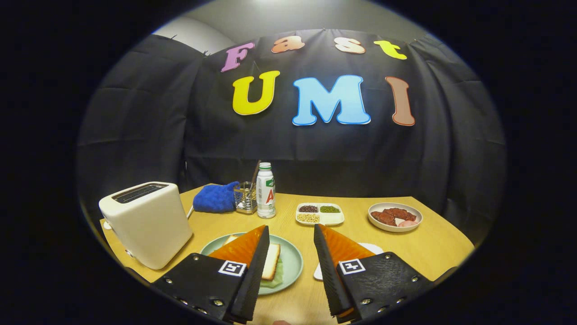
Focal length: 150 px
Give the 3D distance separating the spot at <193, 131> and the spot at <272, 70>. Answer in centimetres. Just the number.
73.9
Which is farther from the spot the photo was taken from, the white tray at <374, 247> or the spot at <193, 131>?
spot at <193, 131>
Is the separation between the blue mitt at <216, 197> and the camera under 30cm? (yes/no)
no
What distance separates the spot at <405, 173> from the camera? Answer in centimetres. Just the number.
56.5
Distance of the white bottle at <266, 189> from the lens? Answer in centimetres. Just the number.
45.9
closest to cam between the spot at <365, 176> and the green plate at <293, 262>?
green plate at <293, 262>
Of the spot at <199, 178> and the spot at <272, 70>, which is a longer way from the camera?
spot at <199, 178>
